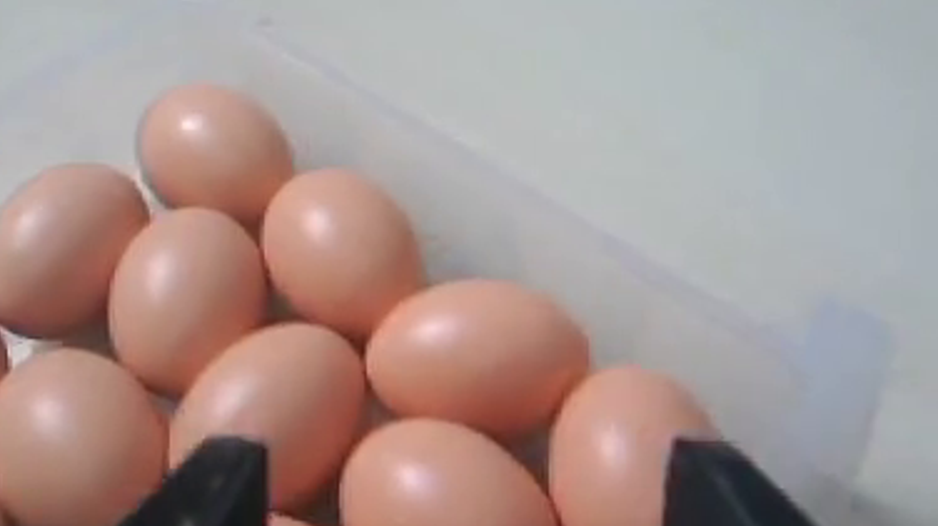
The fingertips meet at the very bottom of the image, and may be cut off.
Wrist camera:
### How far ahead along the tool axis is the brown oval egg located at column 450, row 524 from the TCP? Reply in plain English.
Along the tool axis, the brown oval egg located at column 450, row 524 sits beyond the tool tip by 13.4 cm.

